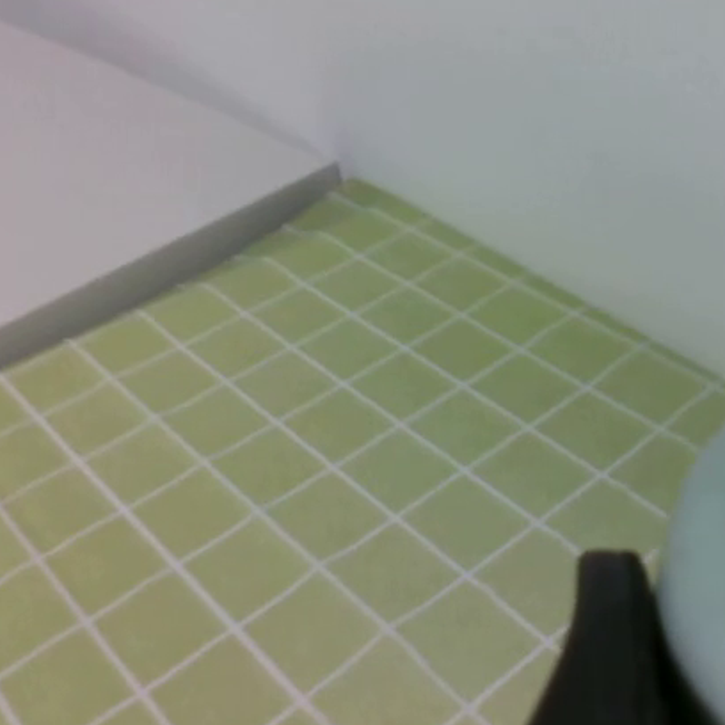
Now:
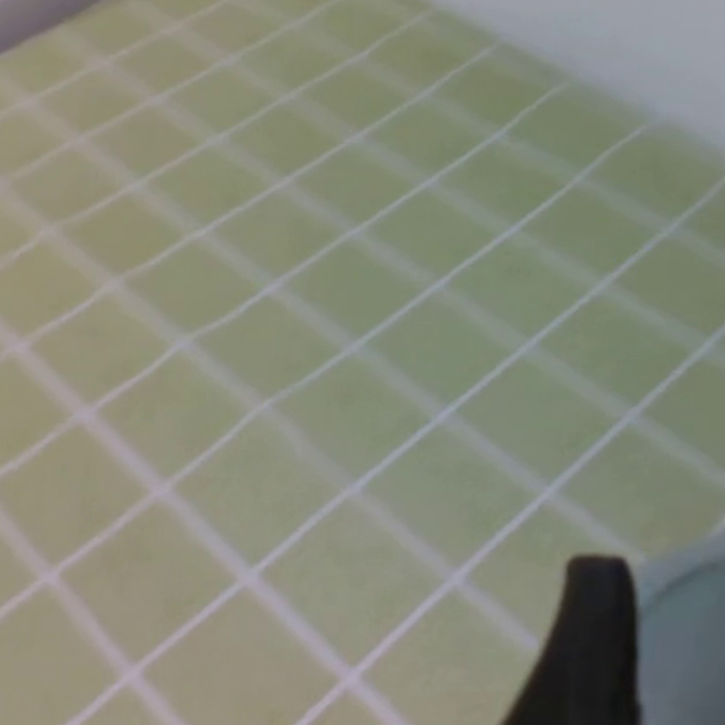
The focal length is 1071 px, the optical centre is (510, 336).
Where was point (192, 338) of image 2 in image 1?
[323, 560]
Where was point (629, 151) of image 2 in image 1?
[709, 398]
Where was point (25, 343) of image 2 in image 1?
[179, 560]
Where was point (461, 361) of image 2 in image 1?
[561, 591]
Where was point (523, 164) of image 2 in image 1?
[614, 406]
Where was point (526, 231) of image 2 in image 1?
[618, 469]
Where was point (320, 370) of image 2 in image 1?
[436, 594]
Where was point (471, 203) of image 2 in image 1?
[568, 441]
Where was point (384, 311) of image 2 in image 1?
[492, 541]
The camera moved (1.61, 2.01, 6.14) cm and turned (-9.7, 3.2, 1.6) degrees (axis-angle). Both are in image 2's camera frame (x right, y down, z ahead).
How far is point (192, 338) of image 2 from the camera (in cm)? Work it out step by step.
In image 1: (323, 560)
Lens distortion: small
Corrected for the turn = (323, 560) rotated by (9.7, -3.2, -1.6) degrees = (269, 383)
Parallax in x = 269 - 192 = 77 px
Pixels from centre = 269 - 510 = -241 px
Depth = (focal length × move right - pixels from centre × move ahead) / parallax = (1071 × 1.61 - (-241) × 6.14) / 77 = (1724.31 - (-1479.74)) / 77 = 3204.05 / 77 = 41.6 cm
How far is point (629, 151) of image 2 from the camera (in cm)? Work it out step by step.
In image 1: (709, 398)
Lens distortion: small
Corrected for the turn = (709, 398) rotated by (9.7, -3.2, -1.6) degrees = (647, 212)
Parallax in y = 212 - 151 = 61 px
Pixels from centre = 212 - 336 = -124 px
Depth = (focal length × move down - pixels from centre × move ahead) / parallax = (1071 × 2.01 - (-124) × 6.14) / 61 = (2152.71 - (-761.36)) / 61 = 2914.07 / 61 = 47.8 cm
